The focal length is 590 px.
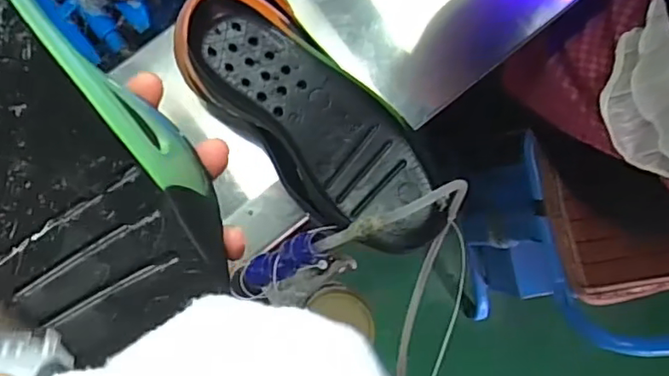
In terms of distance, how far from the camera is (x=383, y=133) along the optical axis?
52.2 centimetres

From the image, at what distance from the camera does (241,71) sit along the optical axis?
1.612 ft

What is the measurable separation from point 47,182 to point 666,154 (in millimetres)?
579

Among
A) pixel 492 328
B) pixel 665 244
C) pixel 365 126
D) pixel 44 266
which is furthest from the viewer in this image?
pixel 492 328

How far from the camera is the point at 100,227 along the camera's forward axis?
23.7 centimetres

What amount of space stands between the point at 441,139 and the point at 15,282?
1046 millimetres

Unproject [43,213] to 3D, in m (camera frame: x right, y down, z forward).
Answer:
(-0.118, 0.010, 0.231)

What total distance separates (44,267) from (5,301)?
20mm

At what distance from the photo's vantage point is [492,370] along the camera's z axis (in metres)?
1.381

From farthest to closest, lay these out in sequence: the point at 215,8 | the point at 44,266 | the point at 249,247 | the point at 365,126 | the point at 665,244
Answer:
the point at 665,244
the point at 249,247
the point at 365,126
the point at 215,8
the point at 44,266

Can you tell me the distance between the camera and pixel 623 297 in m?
0.861

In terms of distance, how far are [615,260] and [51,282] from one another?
0.799 meters

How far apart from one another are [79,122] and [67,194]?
0.031 metres

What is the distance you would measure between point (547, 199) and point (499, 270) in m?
0.437

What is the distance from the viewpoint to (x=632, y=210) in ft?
2.761

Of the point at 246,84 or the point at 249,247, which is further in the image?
the point at 249,247

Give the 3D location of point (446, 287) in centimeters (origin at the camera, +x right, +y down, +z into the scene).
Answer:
(23.5, 21.0, 129.1)

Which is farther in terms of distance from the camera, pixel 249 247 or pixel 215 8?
pixel 249 247

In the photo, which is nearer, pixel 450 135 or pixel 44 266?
pixel 44 266

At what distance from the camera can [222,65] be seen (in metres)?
0.487

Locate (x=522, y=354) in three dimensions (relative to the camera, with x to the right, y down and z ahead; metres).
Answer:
(0.394, 0.352, 1.299)

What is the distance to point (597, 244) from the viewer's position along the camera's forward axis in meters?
0.859

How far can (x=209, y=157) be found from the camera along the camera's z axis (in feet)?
0.777
